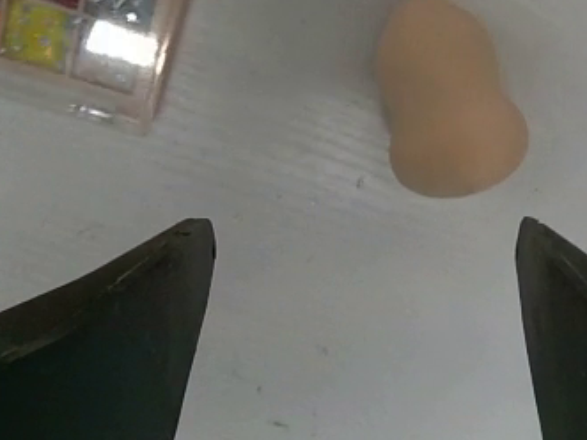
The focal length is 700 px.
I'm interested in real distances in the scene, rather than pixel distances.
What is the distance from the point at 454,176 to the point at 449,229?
0.051m

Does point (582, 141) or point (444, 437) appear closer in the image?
point (582, 141)

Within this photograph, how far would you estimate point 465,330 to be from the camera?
249mm

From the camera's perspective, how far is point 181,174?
22.2 centimetres

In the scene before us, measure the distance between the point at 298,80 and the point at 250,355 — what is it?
102mm

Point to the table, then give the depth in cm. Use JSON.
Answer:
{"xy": [270, 181], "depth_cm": 22.2}

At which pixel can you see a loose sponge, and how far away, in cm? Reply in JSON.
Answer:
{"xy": [446, 96], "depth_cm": 17.6}

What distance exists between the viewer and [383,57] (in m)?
0.191

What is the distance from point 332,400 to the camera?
0.264m

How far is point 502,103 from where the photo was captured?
0.179 metres

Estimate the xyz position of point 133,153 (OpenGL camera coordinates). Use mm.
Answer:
(-48, 21, -218)

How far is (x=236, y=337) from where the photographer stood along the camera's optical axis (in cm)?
25.1

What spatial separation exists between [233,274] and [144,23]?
87 millimetres

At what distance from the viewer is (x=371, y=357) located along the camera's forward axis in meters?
0.255

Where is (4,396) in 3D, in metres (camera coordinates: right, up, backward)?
(-0.029, -0.018, -0.076)

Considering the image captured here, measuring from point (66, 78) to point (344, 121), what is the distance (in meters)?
0.081

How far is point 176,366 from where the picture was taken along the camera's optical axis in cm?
13.1

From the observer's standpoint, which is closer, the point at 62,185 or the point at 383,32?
the point at 383,32

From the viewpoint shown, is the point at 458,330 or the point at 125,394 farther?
the point at 458,330
